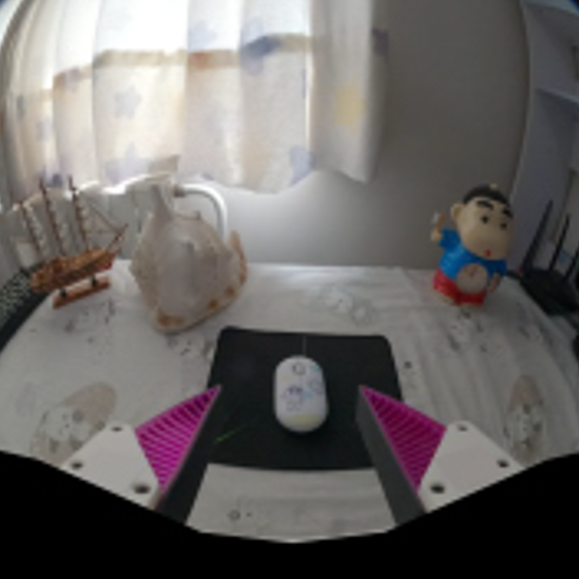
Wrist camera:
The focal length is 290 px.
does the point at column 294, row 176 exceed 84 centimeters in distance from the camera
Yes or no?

no

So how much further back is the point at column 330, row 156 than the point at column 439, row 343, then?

about 20.3 centimeters

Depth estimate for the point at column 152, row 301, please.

about 40.6 centimeters

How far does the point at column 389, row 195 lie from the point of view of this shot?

about 68.2 centimeters

